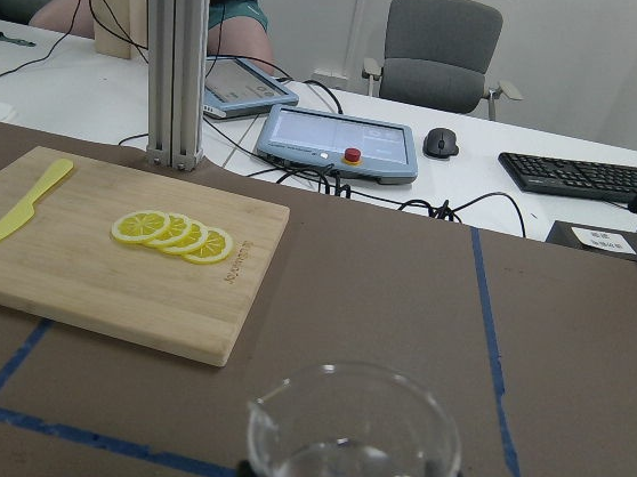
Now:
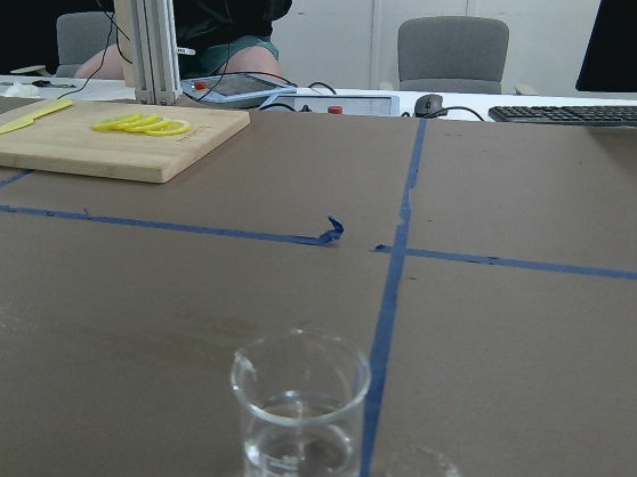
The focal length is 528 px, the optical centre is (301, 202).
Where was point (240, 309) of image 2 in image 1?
out of view
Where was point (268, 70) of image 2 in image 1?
[261, 53]
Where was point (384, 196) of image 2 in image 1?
[477, 414]
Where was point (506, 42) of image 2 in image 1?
[498, 33]
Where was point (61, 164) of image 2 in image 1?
[90, 324]
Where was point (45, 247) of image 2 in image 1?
out of view
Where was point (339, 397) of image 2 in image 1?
out of view
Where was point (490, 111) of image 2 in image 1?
[501, 158]
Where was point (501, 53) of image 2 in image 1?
[491, 44]
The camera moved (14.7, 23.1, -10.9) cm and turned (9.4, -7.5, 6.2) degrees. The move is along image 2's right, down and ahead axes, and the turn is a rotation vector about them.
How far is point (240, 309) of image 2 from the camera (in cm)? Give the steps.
Match in image 1: out of view, so can't triangulate
Depth ≈ 33.1 cm
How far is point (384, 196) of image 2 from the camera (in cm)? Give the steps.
Match in image 1: (477, 414)
Lens distortion: small
Corrected for the turn = (477, 414) rotated by (-9.4, 7.5, -6.2) degrees = (608, 512)
Shift in y = 512 − 196 = 316 px
Pixels from centre = 512 − 202 = 310 px
Depth = (focal length × move down − pixels from centre × move ahead) / shift = (528 × 23.1 − 310 × (-10.9)) / 316 = (12196.8 − (-3379)) / 316 = 15575.8 / 316 = 49.3 cm
